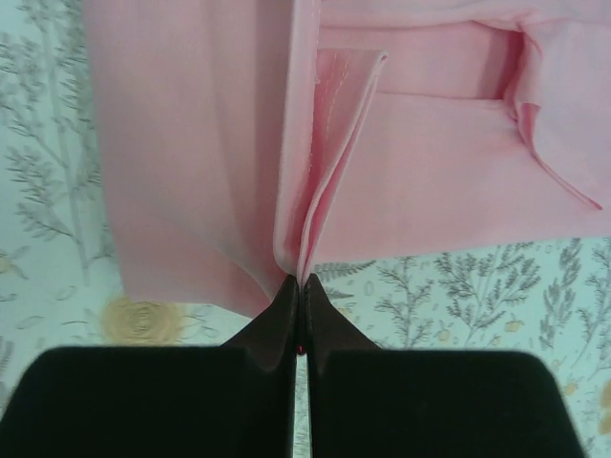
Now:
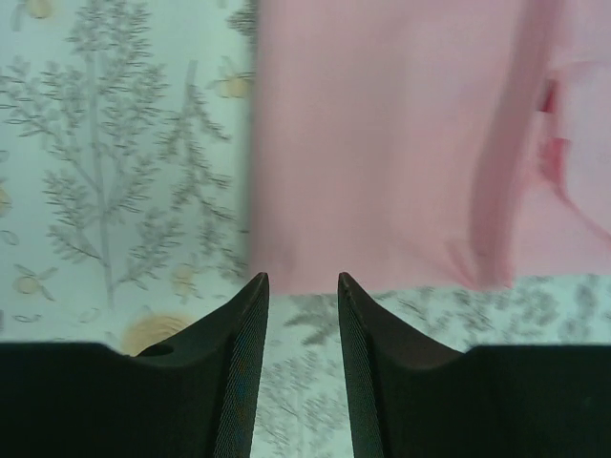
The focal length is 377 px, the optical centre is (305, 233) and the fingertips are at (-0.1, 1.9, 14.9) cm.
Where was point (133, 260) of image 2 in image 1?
[106, 236]
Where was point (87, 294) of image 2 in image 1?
[62, 272]
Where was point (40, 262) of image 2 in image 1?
[11, 241]
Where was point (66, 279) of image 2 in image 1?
[39, 257]
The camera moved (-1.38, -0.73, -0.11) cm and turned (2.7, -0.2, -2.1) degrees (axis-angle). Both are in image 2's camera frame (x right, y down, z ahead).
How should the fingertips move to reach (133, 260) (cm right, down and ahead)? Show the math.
Same point in image 1: (106, 236)
Lens distortion: small
Corrected for the turn = (106, 236) rotated by (-2.7, 0.2, 2.1) degrees = (107, 246)
Disparity in x = 107 − 133 = -26 px
Pixels from centre = 107 − 305 = -198 px
Depth = (focal length × move right − pixels from centre × move ahead) ÷ disparity = (377 × (-1.38) − (-198) × (-0.11)) ÷ (-26) = (-520.26 − 21.78) ÷ (-26) = -542.04 ÷ (-26) = 20.8 cm
Right of the camera = (x − centre x) × depth ÷ focal length = (133 − 305) × 20.8 ÷ 377 = -9.5 cm
Down from the camera = (y − centre y) × depth ÷ focal length = (260 − 233) × 20.8 ÷ 377 = 1.5 cm
Offset = (right, down, depth) − fingertips = (-9.5, 1.5, 20.8) − (-0.1, 1.9, 14.9) = (-9.4, -0.4, 5.9) cm
If I closed now, would that point be between the fingertips? no
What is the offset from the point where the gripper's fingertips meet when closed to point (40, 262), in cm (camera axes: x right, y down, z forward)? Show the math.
Same point in image 1: (11, 241)
Lens distortion: small
Corrected for the turn = (11, 241) rotated by (-2.7, 0.2, 2.1) degrees = (12, 248)
Disparity in x = 12 − 40 = -28 px
Pixels from centre = 12 − 305 = -293 px
Depth = (focal length × move right − pixels from centre × move ahead) ÷ disparity = (377 × (-1.38) − (-293) × (-0.11)) ÷ (-28) = (-520.26 − 32.23) ÷ (-28) = -552.49 ÷ (-28) = 19.7 cm
Right of the camera ≈ -14.1 cm
Down from the camera ≈ 1.6 cm
Offset = (right, down, depth) − fingertips = (-14.1, 1.6, 19.7) − (-0.1, 1.9, 14.9) = (-14.0, -0.3, 4.8) cm
If I closed now, would that point be between the fingertips? no
